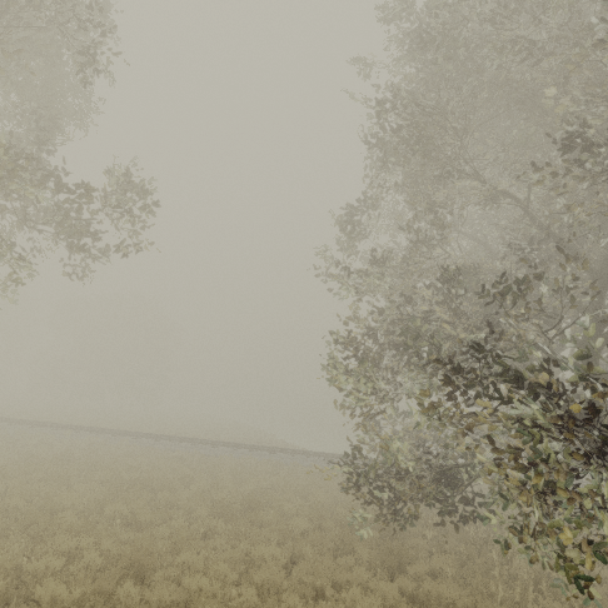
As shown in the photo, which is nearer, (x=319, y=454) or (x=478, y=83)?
(x=478, y=83)

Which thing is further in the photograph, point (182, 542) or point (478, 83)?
point (478, 83)

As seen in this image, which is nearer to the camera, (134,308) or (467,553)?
(467,553)

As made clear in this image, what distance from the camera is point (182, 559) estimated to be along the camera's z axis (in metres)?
8.36

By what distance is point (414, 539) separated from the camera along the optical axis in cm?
1194

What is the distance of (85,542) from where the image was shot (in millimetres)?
8159

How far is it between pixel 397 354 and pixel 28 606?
368 inches

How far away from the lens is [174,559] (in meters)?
8.60

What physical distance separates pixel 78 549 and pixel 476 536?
11.2 meters

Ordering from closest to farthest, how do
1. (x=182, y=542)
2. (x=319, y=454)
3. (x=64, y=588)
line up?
(x=64, y=588) → (x=182, y=542) → (x=319, y=454)

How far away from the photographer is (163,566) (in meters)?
8.60

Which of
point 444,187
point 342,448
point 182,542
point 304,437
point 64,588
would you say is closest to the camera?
point 64,588

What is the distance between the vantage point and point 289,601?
705 cm

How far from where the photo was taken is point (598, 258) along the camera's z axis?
10287 mm

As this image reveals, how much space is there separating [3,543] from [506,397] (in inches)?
365

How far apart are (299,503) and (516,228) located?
1172 cm

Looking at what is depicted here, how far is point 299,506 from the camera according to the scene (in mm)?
13543

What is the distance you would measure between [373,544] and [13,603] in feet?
26.2

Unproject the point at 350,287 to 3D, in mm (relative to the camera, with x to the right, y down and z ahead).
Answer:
(1281, -517, 11472)

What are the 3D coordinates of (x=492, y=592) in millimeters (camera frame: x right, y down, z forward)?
(3845, 5933, 8946)
